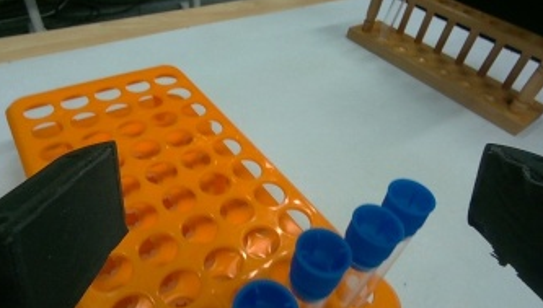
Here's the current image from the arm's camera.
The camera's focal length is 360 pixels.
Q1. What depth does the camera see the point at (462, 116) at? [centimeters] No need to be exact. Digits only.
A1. 38

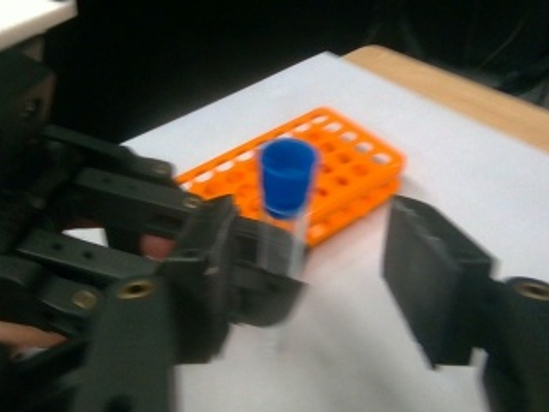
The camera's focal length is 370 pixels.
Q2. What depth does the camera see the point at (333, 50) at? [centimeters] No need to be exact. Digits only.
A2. 143

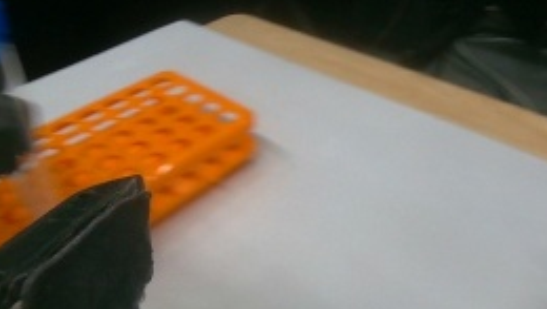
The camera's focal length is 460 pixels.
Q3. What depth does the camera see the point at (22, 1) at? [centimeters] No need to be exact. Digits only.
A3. 100

